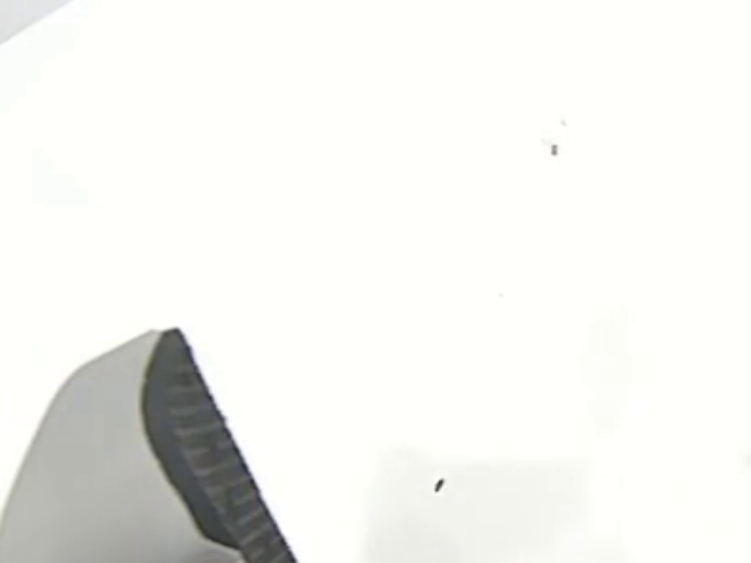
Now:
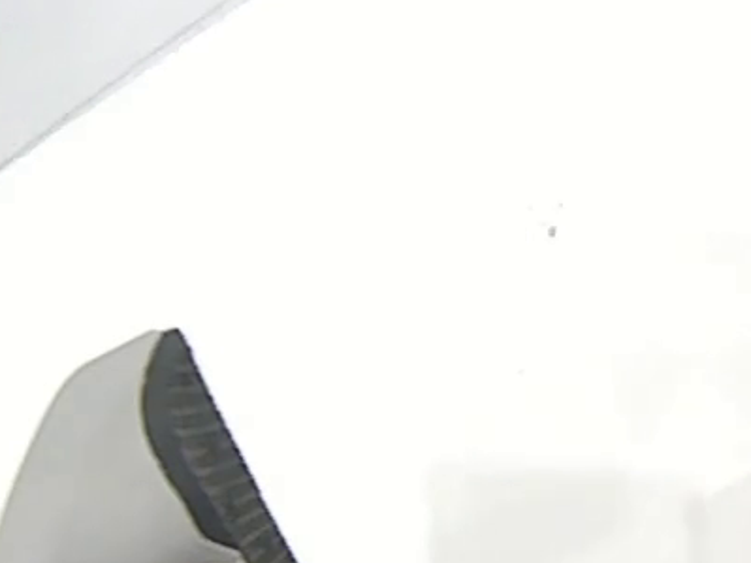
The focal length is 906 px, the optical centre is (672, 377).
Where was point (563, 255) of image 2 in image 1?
[571, 175]
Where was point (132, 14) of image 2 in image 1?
out of view
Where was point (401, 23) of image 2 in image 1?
out of view
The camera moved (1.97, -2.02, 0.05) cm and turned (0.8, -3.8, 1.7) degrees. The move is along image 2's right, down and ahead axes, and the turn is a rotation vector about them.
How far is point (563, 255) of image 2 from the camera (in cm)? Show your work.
Match in image 1: (571, 175)
Lens distortion: small
With the camera's turn undone = (571, 175) rotated by (-0.8, 3.8, -1.7) degrees = (626, 191)
Parallax in y = 191 - 255 = -64 px
Pixels from centre = 191 - 377 = -186 px
Depth = (focal length · move down - pixels from centre · move ahead) / parallax = (906 · (-2.02) - (-186) · 0.05) / (-64) = (-1830.12 - (-9.3)) / (-64) = -1820.82 / (-64) = 28.5 cm
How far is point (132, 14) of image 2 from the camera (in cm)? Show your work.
Match in image 1: out of view, so can't triangulate
Estimated depth ≈ 111.2 cm
